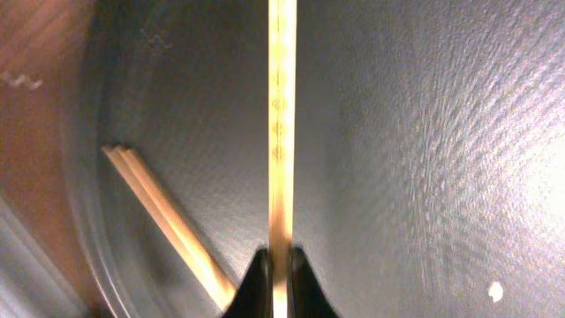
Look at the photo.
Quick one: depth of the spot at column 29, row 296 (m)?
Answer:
around 0.175 metres
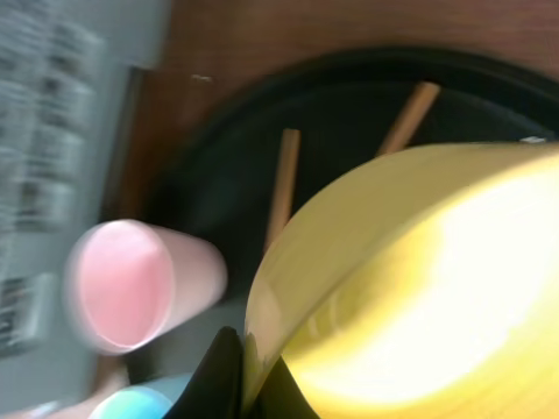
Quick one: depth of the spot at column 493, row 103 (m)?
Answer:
around 0.232 metres
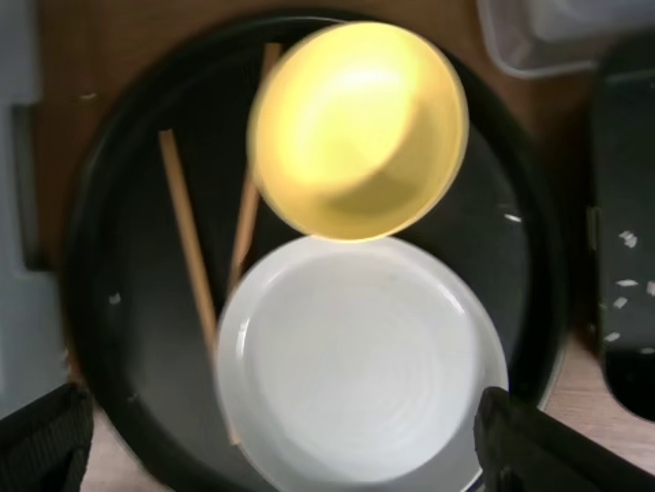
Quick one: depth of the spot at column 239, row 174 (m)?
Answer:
around 0.319 metres
